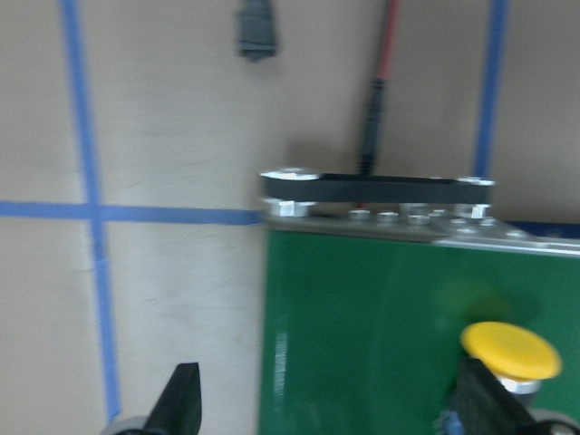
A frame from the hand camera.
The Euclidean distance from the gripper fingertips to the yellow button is 0.106 m.
